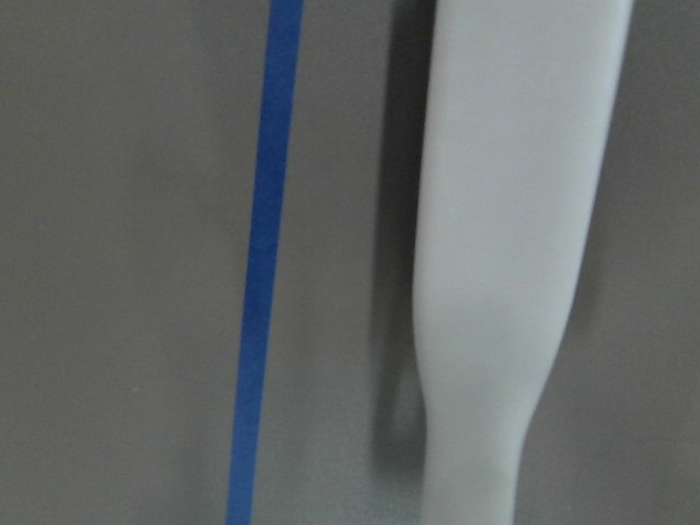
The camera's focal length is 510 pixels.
(1) If you measured straight from the point at 275,120 to the point at 112,480 with a ruler, what would you get? Tell me briefly.
Solution: approx 159 mm
(2) Is it the case that the point at 139,134 is closer to the camera than the point at 112,480?
Solution: yes
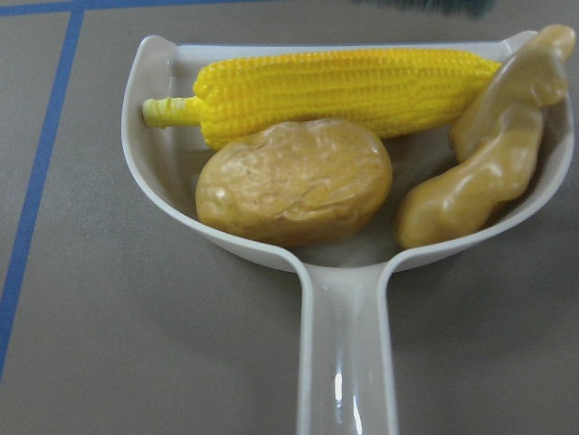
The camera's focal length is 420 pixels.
(3) If you measured straight from the point at 438,35 to the point at 460,185 with a ruler, what would you get? Tell me briefly.
Solution: approx 141 mm
(4) Is it the case that the point at 365,346 is closer to the camera than the point at 438,35?
Solution: yes
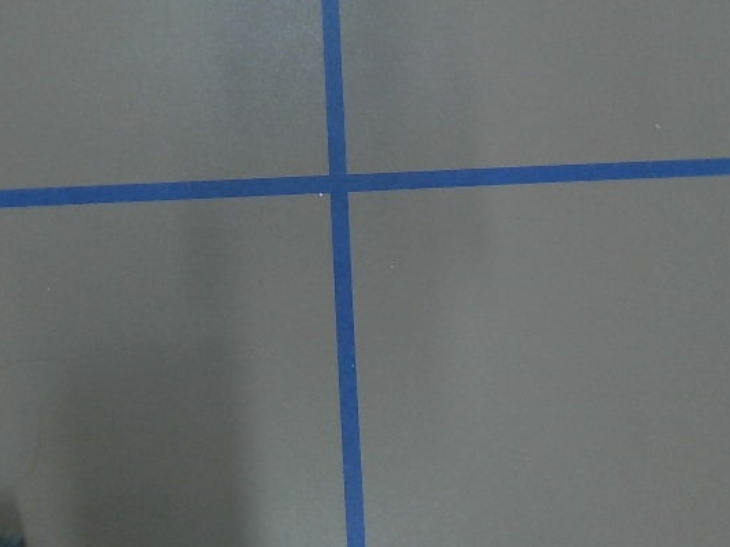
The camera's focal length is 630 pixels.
(5) If you measured straight from the point at 179,472 to the point at 586,237 with a ruler, what would you get? Tell me briefly.
Solution: approx 261 mm
